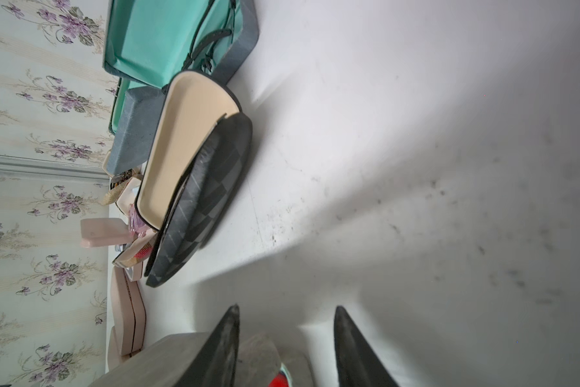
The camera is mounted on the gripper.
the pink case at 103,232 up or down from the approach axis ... down
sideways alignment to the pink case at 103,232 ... 30.7 cm left
